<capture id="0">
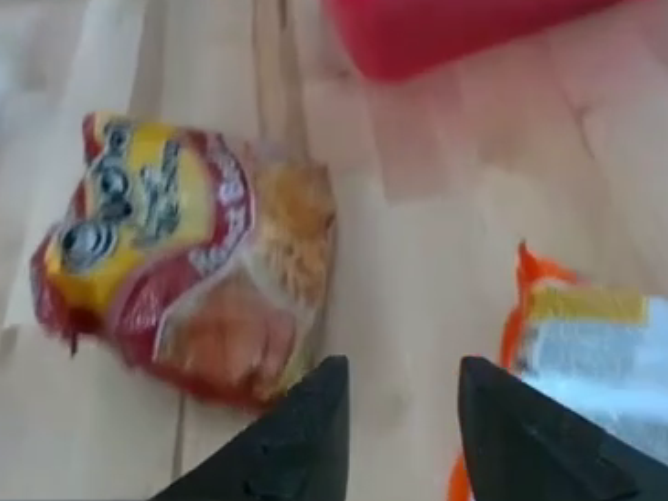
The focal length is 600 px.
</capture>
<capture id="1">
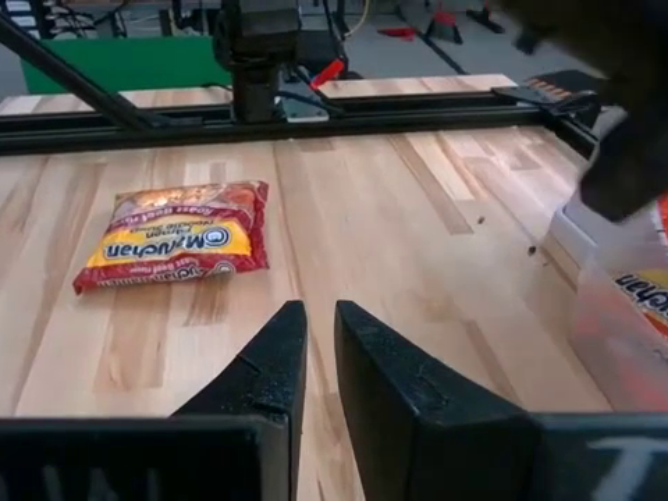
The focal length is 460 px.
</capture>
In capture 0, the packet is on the left.
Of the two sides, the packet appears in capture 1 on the left.
